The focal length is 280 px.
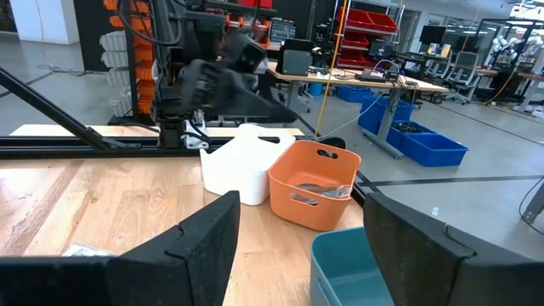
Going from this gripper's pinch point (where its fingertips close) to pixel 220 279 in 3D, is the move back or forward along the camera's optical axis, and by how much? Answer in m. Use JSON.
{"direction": "back", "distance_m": 0.028}

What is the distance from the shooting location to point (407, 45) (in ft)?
16.50

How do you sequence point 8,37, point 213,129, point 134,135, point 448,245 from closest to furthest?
point 448,245, point 134,135, point 213,129, point 8,37

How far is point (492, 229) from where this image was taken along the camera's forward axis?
1.96 m

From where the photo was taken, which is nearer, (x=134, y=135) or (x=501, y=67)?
(x=134, y=135)

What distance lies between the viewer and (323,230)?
46.1 cm

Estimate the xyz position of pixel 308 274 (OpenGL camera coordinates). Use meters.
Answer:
(0.050, -0.167, -0.382)

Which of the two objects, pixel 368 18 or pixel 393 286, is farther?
pixel 368 18

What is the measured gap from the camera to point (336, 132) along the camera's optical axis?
10.727 feet

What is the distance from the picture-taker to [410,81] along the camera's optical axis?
2.76m

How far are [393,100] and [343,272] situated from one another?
2823 millimetres

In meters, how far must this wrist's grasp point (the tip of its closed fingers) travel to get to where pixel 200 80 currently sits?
0.27

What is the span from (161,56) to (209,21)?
0.13 meters

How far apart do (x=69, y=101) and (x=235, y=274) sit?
11.056 feet

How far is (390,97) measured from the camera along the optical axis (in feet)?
9.38

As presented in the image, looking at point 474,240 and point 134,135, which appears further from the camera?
point 134,135

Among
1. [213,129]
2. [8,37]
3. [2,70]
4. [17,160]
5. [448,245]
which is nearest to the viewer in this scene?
[448,245]

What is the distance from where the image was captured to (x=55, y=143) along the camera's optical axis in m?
0.58

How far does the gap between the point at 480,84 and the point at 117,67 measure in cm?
611.6

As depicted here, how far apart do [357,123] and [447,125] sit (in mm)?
1654

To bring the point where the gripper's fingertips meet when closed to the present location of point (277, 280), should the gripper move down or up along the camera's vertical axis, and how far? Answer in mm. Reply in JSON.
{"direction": "down", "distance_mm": 150}

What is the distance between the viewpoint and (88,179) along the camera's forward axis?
1.671 feet

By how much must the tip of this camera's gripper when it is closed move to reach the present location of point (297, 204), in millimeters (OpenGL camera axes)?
(28, -63, -337)

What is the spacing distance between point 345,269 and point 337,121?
3218mm

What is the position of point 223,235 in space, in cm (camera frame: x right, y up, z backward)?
(-1.5, -2.5, -8.3)

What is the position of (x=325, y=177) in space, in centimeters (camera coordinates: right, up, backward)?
(11.7, -5.1, -61.4)

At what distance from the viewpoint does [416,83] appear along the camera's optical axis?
270.2 centimetres
